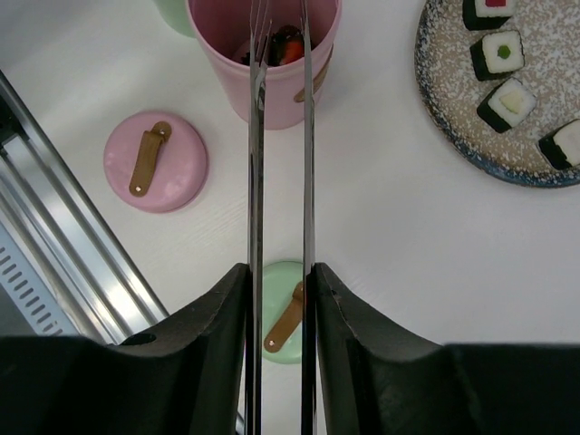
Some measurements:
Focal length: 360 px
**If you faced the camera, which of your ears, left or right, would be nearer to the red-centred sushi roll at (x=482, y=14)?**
left

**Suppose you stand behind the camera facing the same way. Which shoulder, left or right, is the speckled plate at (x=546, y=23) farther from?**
left

